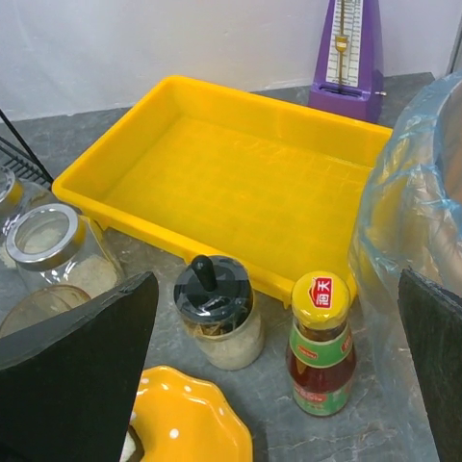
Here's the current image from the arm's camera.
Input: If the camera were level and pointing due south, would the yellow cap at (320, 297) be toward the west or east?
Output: West.
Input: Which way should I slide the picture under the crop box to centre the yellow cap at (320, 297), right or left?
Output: Left.
